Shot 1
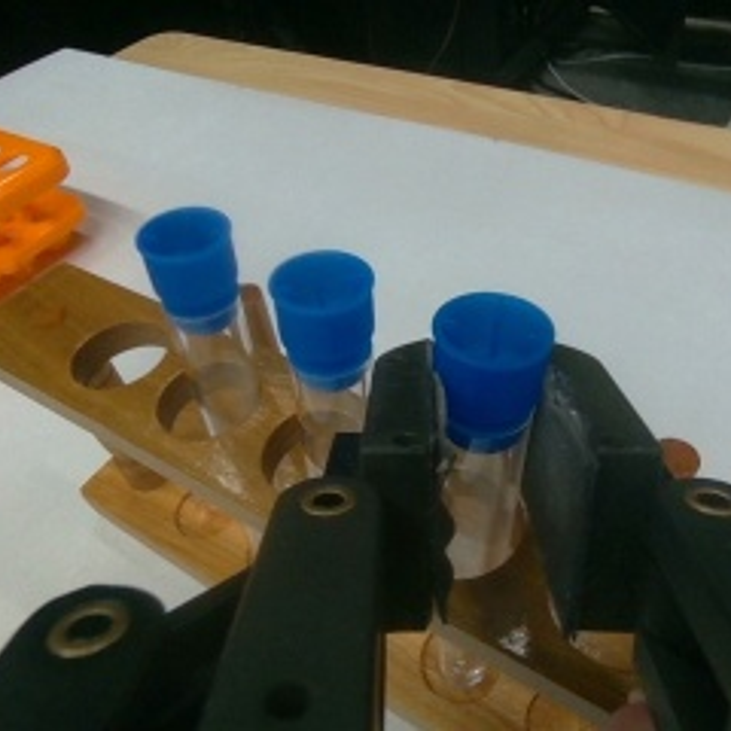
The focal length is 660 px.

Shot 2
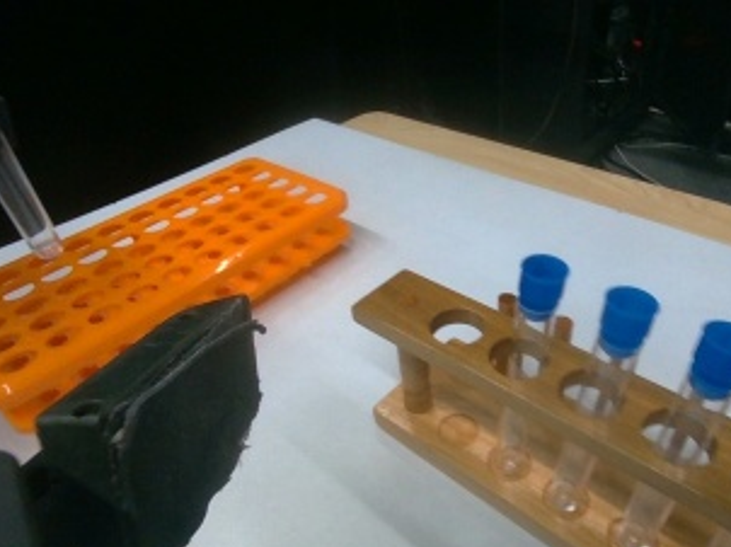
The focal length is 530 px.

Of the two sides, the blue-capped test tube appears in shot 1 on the left.
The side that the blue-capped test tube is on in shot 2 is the right.
